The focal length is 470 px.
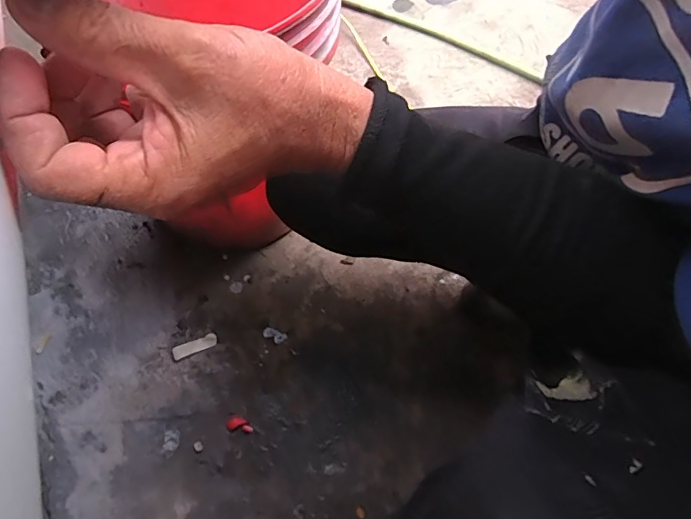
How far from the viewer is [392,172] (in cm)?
18.8

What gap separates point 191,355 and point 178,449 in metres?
0.111

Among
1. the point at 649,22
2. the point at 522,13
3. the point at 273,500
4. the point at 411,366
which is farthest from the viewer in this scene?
the point at 522,13

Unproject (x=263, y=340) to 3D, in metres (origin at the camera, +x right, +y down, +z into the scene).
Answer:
(-0.112, 0.107, 0.639)

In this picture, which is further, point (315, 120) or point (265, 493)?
point (265, 493)

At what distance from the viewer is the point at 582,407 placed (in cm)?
20.1

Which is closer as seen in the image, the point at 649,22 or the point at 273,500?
the point at 649,22

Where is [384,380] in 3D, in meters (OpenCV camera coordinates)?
(0.047, 0.152, 0.623)

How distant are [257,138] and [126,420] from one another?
54.0 centimetres

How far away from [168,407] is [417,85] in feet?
2.256

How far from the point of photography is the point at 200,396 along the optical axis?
60.2 cm

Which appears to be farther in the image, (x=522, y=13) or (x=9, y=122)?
(x=522, y=13)

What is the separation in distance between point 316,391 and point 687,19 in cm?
54.1

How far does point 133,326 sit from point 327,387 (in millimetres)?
277

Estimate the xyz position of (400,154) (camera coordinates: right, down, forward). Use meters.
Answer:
(0.022, -0.043, 0.189)

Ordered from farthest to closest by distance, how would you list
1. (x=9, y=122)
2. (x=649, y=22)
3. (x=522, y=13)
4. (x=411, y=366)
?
(x=522, y=13) > (x=411, y=366) > (x=649, y=22) > (x=9, y=122)

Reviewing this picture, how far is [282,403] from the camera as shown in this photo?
0.607m

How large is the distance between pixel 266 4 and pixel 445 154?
0.865 feet

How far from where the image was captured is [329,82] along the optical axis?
0.181 meters

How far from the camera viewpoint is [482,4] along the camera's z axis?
3.265 feet

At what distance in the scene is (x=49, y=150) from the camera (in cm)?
14.8

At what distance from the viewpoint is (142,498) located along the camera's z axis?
1.815 feet

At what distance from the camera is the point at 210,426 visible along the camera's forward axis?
0.588 m
